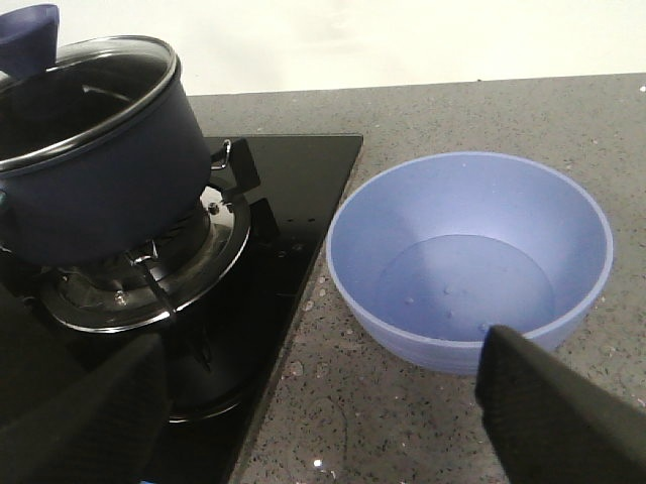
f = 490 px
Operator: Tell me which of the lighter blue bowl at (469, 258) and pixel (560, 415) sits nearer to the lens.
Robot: Of the lighter blue bowl at (469, 258) and pixel (560, 415), the shallower in depth is pixel (560, 415).
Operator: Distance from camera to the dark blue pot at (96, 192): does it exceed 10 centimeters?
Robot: Yes.
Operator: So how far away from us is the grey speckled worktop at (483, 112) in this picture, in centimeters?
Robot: From the viewpoint of this photo, the grey speckled worktop at (483, 112) is 48.5 centimeters away.
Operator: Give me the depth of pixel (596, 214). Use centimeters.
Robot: The distance between the lens and pixel (596, 214) is 26.2 centimeters.
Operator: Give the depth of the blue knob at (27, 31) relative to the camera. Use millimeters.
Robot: The distance between the lens and the blue knob at (27, 31) is 286 millimeters.
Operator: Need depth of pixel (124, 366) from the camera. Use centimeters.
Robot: The camera sees pixel (124, 366) at a depth of 9.4 centimeters.
